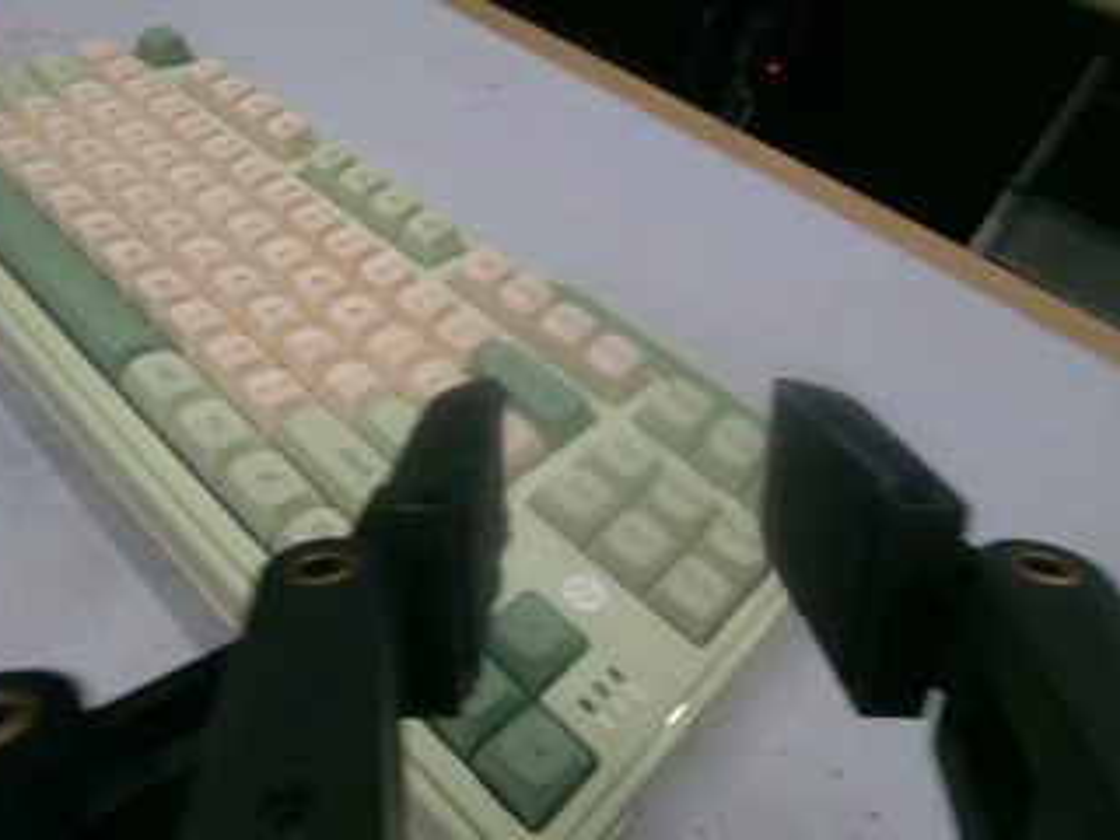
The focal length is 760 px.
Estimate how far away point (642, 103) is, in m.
0.541
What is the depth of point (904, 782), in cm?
19.5
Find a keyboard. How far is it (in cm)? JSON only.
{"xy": [229, 295], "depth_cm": 22.9}
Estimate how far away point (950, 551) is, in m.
0.073
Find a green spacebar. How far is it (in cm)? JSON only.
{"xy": [106, 327], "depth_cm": 21.0}
